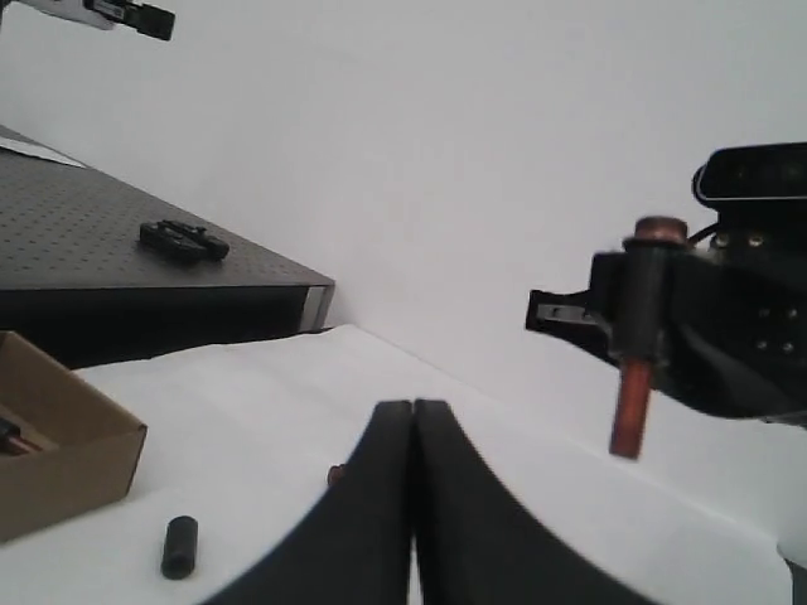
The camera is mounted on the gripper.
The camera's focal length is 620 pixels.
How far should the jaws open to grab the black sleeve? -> ~18mm.
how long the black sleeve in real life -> ~36mm.
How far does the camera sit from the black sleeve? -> ~354mm.
